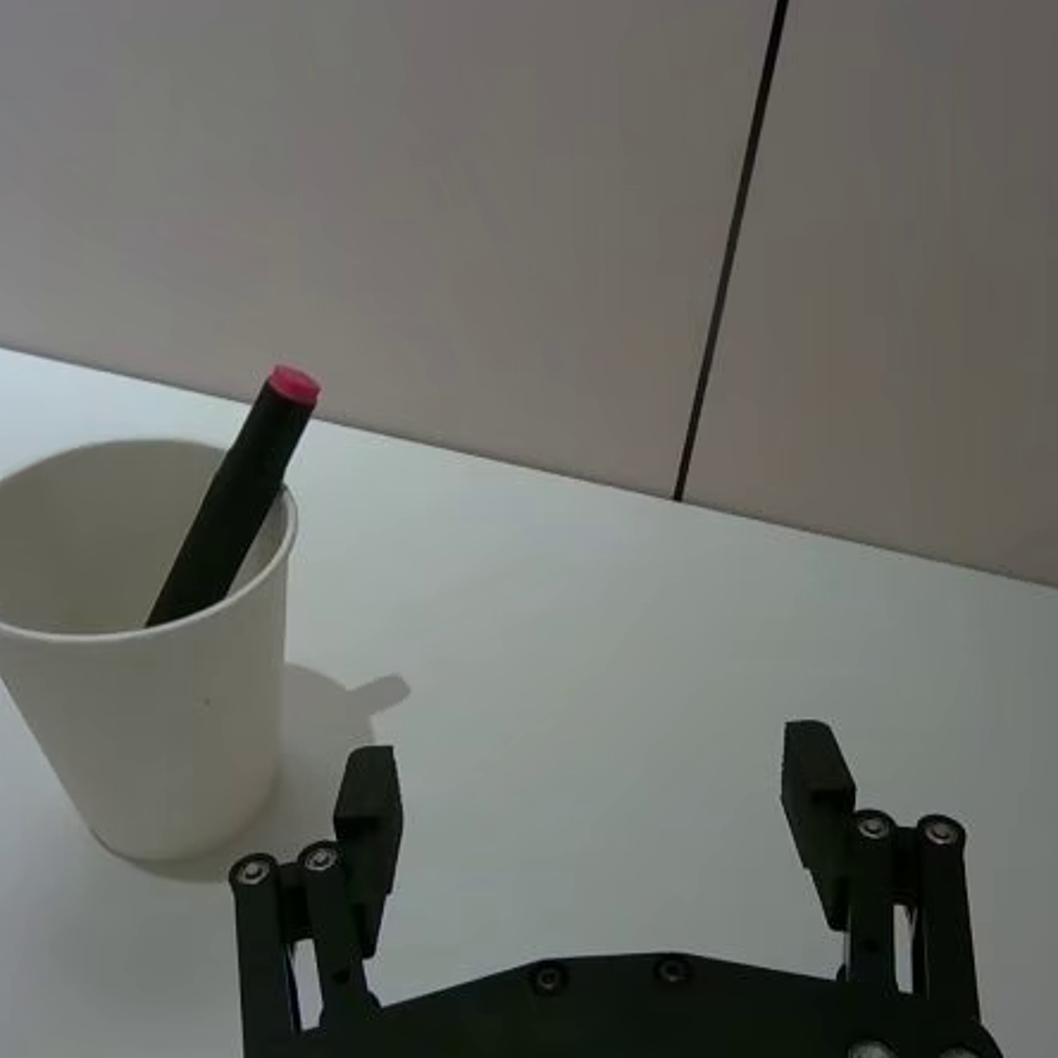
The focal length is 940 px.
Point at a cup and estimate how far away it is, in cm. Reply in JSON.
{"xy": [153, 723], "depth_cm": 26.5}
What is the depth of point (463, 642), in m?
0.403
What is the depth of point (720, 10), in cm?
35.7
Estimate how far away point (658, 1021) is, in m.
0.104
